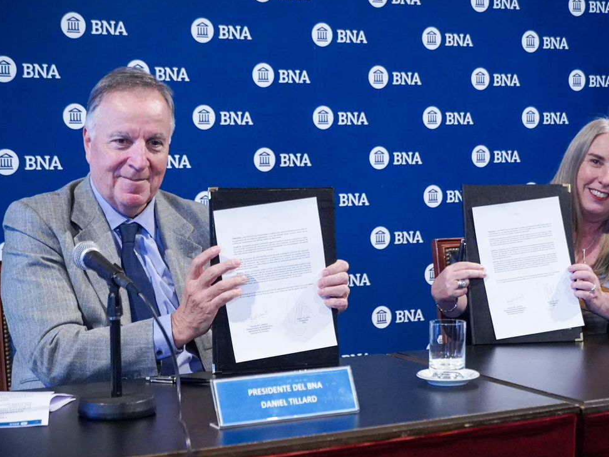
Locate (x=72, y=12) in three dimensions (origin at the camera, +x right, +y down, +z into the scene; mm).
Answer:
(-954, -889, 3240)

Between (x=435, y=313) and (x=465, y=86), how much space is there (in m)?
1.13

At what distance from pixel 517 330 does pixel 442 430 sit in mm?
756

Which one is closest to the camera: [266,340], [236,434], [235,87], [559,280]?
[236,434]

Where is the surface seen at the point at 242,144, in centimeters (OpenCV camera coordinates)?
(-27, -37, 345)

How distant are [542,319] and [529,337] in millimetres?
57

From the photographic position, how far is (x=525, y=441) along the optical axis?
1286 millimetres

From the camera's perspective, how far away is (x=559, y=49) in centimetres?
391

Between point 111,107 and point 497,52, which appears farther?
point 497,52

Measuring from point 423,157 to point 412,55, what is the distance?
0.49 meters

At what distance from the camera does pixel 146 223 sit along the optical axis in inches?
81.0

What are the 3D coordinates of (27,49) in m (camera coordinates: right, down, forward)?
(-1.12, -0.72, 3.19)

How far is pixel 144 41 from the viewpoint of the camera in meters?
3.32

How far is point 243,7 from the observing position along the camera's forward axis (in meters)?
3.43

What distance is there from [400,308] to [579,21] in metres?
1.77

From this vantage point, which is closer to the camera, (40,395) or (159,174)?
(40,395)

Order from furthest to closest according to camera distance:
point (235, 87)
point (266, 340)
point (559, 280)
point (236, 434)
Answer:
point (235, 87)
point (559, 280)
point (266, 340)
point (236, 434)

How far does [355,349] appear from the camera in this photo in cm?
362

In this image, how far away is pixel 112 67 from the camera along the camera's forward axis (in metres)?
3.29

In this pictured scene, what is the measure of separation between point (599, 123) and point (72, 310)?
5.49 ft

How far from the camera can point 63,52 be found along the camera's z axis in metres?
3.23

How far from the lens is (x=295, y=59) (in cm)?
351

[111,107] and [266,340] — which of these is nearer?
[266,340]
